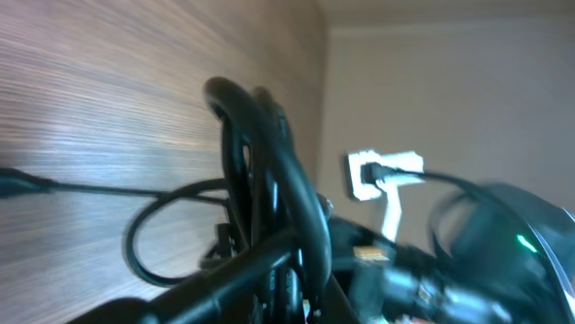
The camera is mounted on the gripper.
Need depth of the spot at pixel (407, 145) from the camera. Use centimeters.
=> Estimated at 85.9 centimeters.
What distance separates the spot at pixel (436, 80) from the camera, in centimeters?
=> The camera is 83.5 centimeters from the spot at pixel (436, 80).
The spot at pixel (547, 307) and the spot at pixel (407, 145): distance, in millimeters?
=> It's about 679 millimeters.
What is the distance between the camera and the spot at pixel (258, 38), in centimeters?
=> It's about 50.5 centimeters away.
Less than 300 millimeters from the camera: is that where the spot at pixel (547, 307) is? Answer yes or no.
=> yes
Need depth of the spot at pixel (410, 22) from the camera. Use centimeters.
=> Maybe 84.5 centimeters.
